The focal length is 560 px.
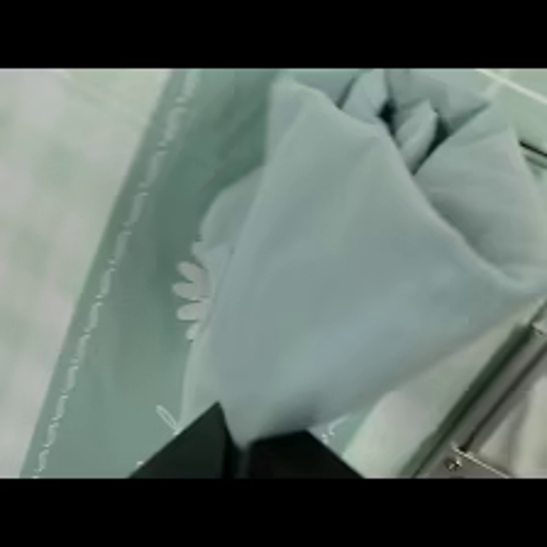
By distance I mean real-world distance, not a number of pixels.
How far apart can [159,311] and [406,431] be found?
230 mm

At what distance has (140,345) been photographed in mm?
503

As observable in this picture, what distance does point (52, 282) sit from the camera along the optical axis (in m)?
0.523

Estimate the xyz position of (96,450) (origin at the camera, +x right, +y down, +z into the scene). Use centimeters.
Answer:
(-14.0, 14.5, 55.4)

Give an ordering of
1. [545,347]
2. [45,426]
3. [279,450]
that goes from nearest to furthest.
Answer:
[279,450] → [545,347] → [45,426]

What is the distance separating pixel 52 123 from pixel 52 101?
1.8 centimetres

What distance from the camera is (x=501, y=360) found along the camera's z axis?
0.421 m

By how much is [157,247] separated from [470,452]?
0.997 feet

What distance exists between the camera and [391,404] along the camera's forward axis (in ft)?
1.495

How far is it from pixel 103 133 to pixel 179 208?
3.58 inches

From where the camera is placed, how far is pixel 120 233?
0.486 metres

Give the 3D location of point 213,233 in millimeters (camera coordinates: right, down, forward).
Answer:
(-19, -58, 455)

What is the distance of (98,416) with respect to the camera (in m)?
0.543

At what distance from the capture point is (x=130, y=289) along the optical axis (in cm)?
49.4

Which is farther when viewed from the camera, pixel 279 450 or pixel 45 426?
pixel 45 426

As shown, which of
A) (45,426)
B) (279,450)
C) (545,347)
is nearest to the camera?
(279,450)

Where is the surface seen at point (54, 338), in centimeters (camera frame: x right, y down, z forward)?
(-17.5, 3.3, 53.8)

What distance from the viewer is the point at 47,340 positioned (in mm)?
541

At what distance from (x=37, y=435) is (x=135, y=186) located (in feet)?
0.926

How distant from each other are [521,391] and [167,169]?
12.79 inches

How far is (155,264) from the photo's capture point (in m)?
0.480

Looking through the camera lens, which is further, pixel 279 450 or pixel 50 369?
pixel 50 369

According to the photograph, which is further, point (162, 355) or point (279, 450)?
point (162, 355)
